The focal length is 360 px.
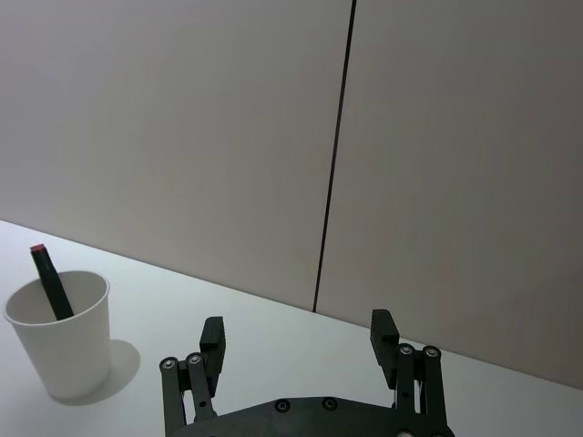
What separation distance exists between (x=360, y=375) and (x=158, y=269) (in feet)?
1.177

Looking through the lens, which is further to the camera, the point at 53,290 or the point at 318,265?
the point at 318,265

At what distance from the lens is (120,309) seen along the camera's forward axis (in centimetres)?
50.8

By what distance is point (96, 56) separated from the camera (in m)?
0.460

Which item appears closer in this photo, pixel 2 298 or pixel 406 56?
pixel 406 56

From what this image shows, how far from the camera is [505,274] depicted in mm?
418

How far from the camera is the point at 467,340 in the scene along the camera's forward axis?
481mm

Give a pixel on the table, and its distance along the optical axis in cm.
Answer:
(273, 337), 50.0 cm

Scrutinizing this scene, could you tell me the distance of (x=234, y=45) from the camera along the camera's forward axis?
1.305 feet

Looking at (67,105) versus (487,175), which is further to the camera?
(67,105)

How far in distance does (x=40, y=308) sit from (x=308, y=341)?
0.326m

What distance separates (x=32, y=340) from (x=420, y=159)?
435 mm

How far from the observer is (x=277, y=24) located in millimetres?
374

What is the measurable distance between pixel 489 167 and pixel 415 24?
163 mm

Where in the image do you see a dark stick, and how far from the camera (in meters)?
(51,285), 0.356 meters

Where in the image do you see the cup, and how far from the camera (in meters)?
(59,339), 0.349 meters

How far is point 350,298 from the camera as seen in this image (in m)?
0.515

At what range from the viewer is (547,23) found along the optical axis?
0.304 metres

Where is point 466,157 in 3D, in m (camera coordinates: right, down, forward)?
(0.184, -0.065, 0.377)

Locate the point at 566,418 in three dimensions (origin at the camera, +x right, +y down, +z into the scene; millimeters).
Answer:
(330, 242, 430)
